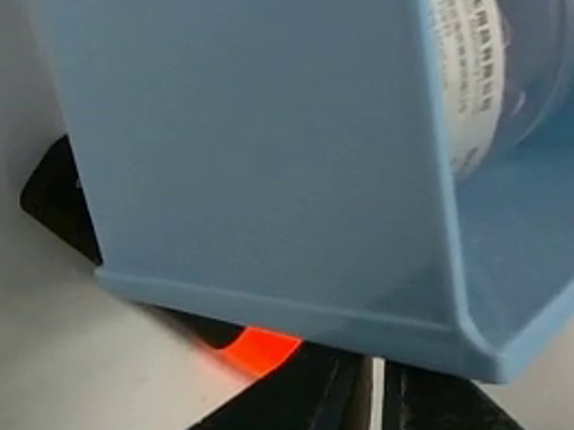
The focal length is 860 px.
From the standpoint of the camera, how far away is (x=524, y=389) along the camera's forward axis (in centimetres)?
41.2

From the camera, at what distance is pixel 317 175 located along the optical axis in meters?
0.10

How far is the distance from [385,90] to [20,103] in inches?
5.90

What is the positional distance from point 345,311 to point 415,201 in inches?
0.81

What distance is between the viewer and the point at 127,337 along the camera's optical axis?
9.71 inches

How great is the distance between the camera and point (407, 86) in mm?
90

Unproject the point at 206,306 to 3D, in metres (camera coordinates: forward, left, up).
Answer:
(0.128, 0.011, -0.013)

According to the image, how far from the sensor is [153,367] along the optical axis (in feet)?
0.83

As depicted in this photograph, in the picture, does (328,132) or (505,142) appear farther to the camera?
(505,142)

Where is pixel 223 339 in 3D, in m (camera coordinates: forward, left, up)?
(0.258, 0.018, -0.037)

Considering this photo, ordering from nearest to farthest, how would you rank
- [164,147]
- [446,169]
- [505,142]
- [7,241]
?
[446,169]
[164,147]
[505,142]
[7,241]

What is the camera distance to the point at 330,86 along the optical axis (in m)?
0.10

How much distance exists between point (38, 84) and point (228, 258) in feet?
0.40

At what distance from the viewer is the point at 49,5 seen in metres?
0.13

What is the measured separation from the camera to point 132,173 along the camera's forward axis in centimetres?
12.8

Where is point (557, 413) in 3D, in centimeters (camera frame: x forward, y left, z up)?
(44.1, -14.4, -10.6)

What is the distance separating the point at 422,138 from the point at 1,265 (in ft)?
0.51

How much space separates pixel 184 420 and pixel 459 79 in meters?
0.17

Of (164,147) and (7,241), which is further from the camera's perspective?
(7,241)

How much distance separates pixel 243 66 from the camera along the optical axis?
0.344 ft

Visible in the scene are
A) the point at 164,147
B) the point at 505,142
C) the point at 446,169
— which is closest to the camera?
the point at 446,169

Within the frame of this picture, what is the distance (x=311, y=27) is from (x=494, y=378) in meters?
0.05

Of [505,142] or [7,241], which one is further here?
[7,241]
